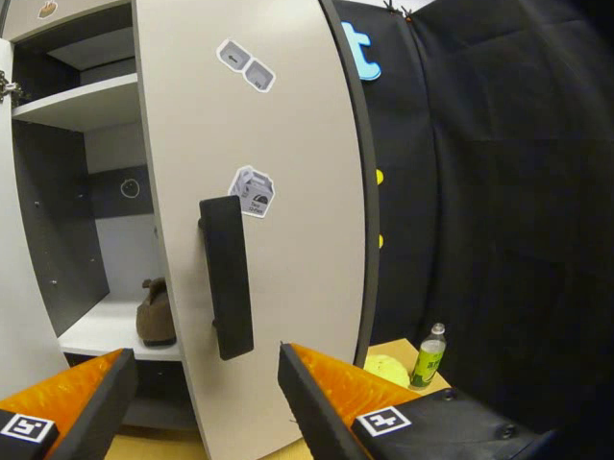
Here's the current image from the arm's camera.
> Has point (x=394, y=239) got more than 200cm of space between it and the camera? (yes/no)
No
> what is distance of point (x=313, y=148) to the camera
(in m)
0.327m
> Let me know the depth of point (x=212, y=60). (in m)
0.239m
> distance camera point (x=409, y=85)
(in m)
1.057m
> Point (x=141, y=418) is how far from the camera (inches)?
16.8in
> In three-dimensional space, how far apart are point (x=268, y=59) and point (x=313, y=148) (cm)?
12.0cm
